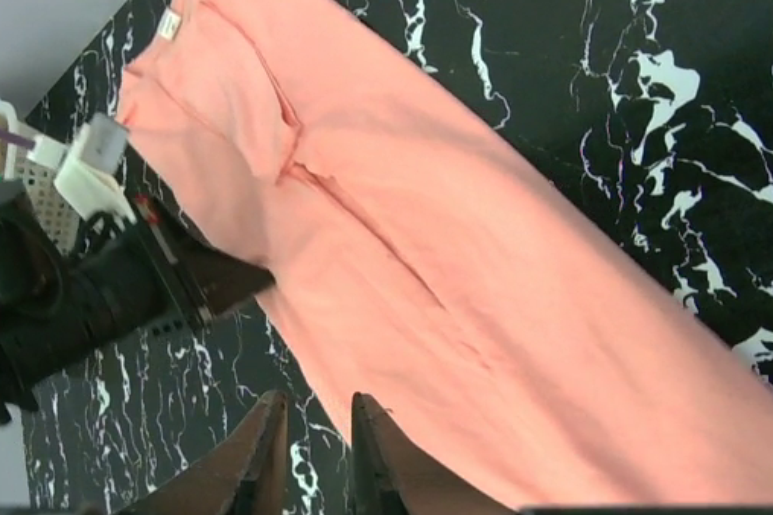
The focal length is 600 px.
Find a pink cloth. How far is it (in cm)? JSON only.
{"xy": [448, 290], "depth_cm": 37.0}
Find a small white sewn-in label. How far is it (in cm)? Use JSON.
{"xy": [171, 22], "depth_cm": 56.6}
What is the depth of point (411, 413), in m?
0.388
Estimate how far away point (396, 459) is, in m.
0.099
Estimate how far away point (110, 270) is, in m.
0.380
